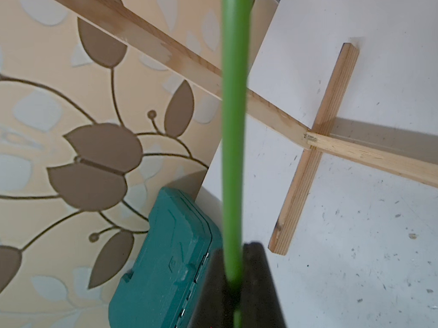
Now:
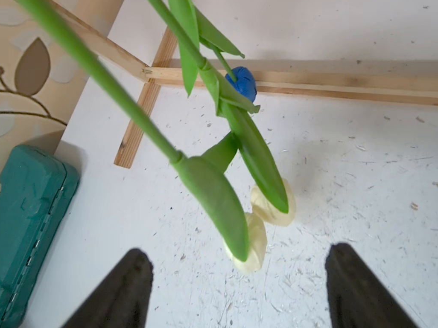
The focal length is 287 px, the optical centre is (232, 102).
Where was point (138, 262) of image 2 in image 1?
on the gripper
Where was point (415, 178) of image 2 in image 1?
out of view
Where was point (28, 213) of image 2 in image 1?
[175, 276]
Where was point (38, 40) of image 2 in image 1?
[185, 82]
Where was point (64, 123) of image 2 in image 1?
[205, 165]
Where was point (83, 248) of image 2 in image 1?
out of view
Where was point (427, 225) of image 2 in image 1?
out of view
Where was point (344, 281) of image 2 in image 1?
on the gripper
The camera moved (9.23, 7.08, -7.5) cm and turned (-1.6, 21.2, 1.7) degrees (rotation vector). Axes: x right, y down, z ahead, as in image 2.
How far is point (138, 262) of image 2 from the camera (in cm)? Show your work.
Same point in image 1: it moves with the camera, so can't triangulate
Depth ≈ 9.1 cm
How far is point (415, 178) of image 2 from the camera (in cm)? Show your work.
Same point in image 1: out of view, so can't triangulate
Depth ≈ 23.9 cm
